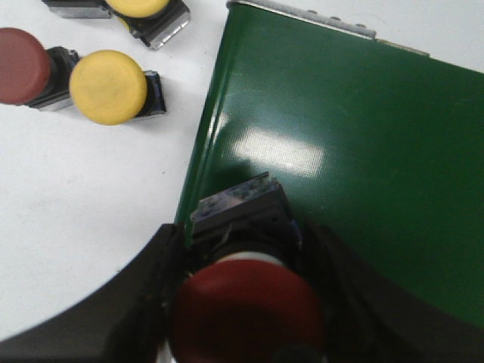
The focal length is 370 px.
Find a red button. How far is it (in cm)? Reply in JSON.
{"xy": [24, 58], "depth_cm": 18.6}
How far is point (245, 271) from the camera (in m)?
0.090
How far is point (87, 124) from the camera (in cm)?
26.3
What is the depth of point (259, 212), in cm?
12.3
